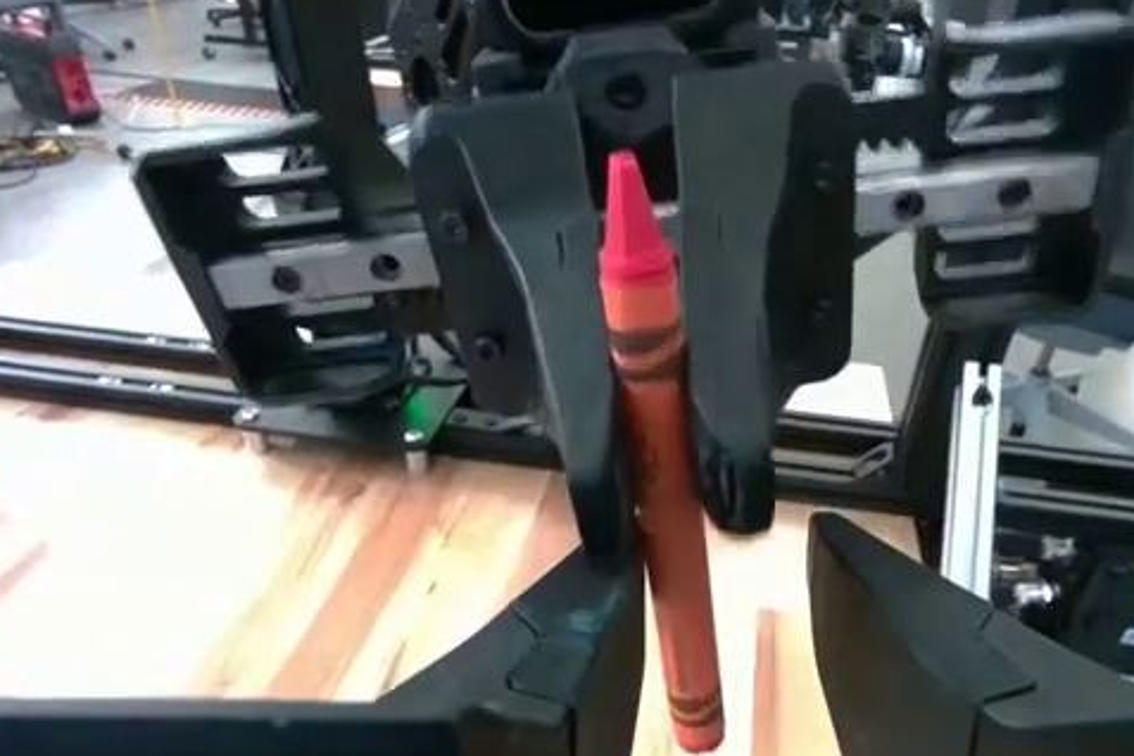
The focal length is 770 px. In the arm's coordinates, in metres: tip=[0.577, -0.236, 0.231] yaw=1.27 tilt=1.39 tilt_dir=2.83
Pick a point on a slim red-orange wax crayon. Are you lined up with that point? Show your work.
Slim red-orange wax crayon: pixel (659, 462)
Where the gripper would land if lowered vertically: (737, 554)
Error right in the picture ≈ -0.013 m
Error up in the picture ≈ -0.006 m (measured parallel to the ground, though from here the point appears above the landing spot)
Picture right, in the arm's axes = (cos(yaw), sin(yaw)) = (cos(1.27), sin(1.27)) = (0.296, 0.955)
Picture up, in the arm's axes = (-sin(yaw), cos(yaw)) = (-0.955, 0.296)
Move = error right × picture right + error up × picture up = -0.013 × (0.296, 0.955) + (-0.006) × (-0.955, 0.296) = (0.002, -0.014) m
Target = tip + move = (0.577, -0.236) + (0.002, -0.014) = (0.579, -0.250) m
Distance to move = √(0.002² + (-0.014)²) = 0.014 m
Lined up (within 0.02 m)? 0.014 < 0.02, so yes
